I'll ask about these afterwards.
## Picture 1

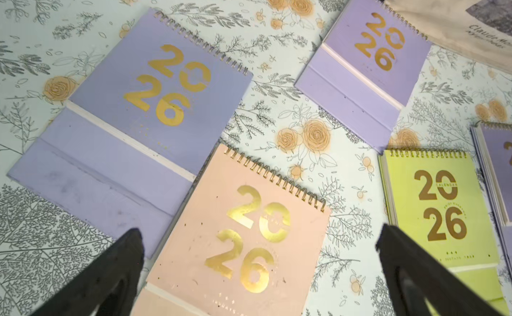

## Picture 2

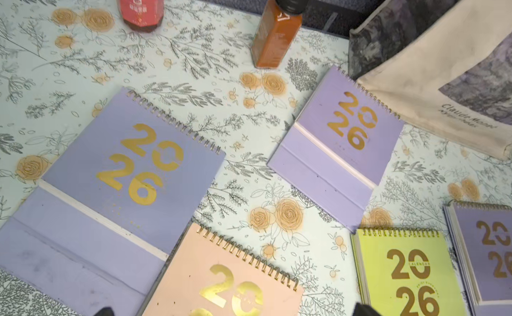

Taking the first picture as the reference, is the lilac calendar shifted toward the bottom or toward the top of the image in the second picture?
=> Toward the bottom.
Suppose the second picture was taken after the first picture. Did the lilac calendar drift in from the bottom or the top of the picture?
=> The top.
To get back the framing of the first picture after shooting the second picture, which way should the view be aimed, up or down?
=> Down.
